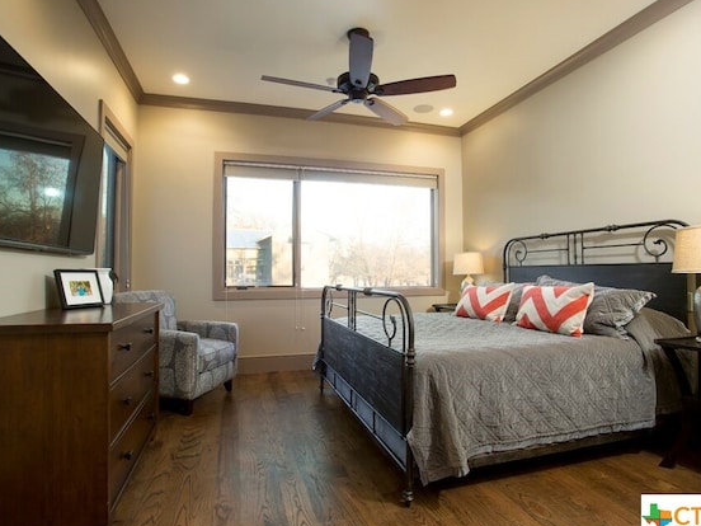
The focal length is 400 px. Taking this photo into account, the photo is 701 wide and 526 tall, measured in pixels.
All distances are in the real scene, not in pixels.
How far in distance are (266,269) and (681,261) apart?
346 centimetres

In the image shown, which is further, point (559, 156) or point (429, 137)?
point (429, 137)

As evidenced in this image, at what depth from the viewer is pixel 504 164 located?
4.13 meters

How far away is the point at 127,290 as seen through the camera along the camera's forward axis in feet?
12.2

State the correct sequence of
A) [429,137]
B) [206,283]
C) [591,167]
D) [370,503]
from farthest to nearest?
[429,137], [206,283], [591,167], [370,503]

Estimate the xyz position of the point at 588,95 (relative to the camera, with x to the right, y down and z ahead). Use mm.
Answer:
(1910, -1338, 3179)

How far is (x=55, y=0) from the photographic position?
2.18 m

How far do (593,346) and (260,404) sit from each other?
2.36 metres

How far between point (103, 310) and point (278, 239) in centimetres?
245

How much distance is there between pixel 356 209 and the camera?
15.1 ft

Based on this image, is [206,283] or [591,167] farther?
[206,283]

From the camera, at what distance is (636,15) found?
2.73m

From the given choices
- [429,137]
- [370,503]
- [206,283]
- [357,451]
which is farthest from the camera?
[429,137]

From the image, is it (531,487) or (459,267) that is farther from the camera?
(459,267)

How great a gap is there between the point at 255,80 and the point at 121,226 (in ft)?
5.92

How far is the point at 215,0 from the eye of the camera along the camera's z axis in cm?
261

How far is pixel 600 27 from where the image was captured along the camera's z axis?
2.87m

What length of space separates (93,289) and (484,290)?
9.02ft

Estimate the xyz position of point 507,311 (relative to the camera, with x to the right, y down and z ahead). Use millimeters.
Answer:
(1222, 381, 3088)

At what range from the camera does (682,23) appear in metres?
2.51

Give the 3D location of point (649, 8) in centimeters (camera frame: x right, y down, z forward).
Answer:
(200, -170, 265)

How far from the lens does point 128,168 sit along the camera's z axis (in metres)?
3.73

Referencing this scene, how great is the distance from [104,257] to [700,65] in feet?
14.5
